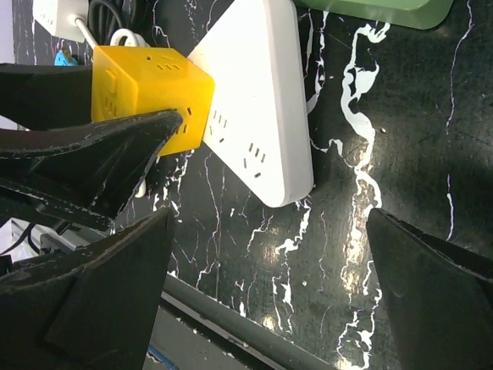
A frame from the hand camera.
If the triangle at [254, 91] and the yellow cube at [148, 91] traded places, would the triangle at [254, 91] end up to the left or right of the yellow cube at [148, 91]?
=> Left
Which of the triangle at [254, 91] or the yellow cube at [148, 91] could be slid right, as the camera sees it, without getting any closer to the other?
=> The triangle
